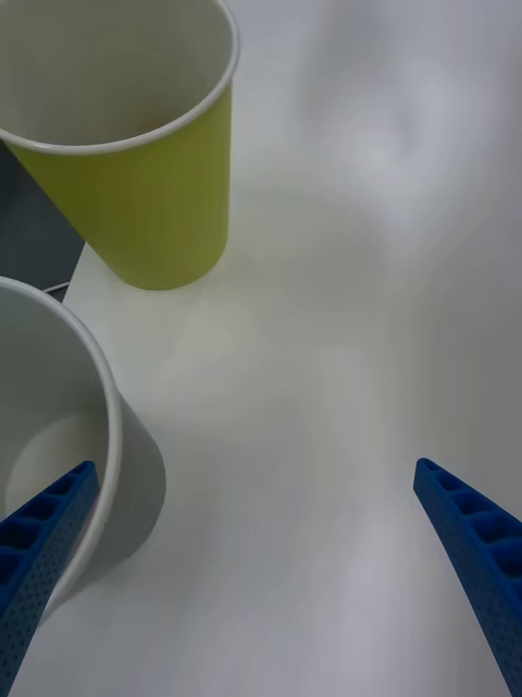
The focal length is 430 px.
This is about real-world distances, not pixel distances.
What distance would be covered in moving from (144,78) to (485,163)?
0.46 meters

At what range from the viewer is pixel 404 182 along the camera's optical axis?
0.57 meters

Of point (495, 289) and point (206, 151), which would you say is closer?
point (206, 151)

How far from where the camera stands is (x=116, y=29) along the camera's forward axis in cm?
39.4

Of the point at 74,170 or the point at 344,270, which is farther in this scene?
the point at 344,270

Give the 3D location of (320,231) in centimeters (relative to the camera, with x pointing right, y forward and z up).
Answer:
(7.7, 53.8, 15.0)

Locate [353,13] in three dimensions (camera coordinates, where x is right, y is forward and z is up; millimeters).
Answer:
(158, 704, 561)

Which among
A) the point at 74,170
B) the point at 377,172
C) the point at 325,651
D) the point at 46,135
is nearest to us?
the point at 74,170

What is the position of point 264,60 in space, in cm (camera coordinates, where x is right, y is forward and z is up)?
(0.9, 65.8, 45.1)

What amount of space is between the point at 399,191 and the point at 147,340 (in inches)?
14.92

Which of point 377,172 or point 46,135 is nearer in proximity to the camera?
point 46,135

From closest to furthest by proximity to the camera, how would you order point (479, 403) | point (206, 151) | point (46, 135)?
1. point (206, 151)
2. point (46, 135)
3. point (479, 403)

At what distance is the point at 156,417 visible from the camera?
0.45m

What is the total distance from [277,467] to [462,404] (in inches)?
8.26

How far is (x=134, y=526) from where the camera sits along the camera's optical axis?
1.097 feet

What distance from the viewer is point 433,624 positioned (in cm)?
37.9

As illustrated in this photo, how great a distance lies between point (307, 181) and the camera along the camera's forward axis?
22.36 inches

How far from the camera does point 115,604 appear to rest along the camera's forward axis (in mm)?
383

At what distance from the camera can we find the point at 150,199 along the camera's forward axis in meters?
0.34

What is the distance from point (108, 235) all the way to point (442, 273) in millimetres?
382

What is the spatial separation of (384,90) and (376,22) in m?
0.16

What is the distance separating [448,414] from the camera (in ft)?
1.48

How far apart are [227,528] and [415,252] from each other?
0.39m
